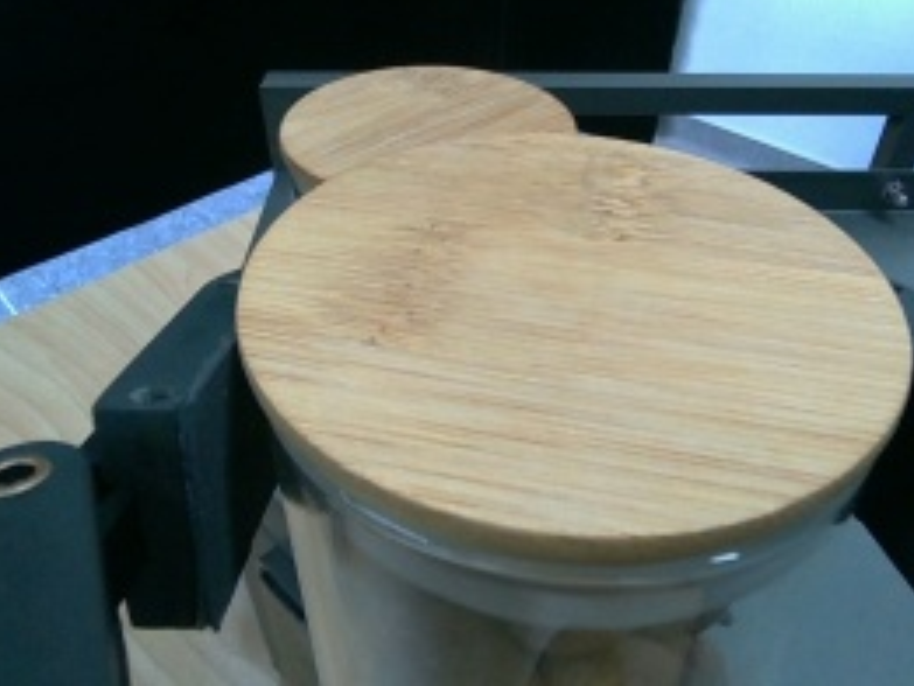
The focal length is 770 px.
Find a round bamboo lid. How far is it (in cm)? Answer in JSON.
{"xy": [579, 351], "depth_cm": 6.9}
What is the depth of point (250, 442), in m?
0.08
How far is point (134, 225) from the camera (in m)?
1.15
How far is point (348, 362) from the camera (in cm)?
6.7
